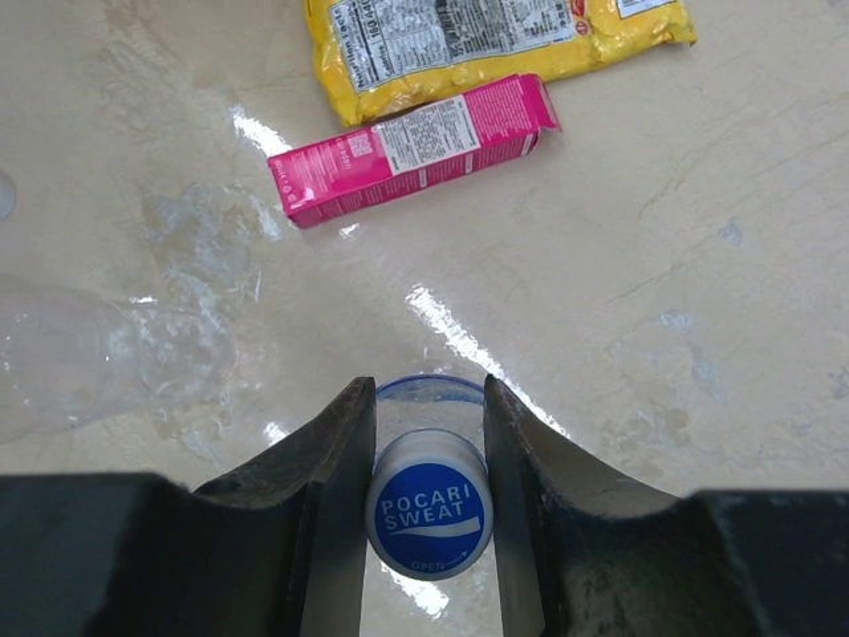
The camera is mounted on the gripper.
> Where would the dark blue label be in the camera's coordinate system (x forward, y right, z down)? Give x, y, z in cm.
(11.7, -0.1, 4.2)
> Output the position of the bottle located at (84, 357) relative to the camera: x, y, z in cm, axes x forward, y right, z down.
(32.6, -22.1, 2.0)
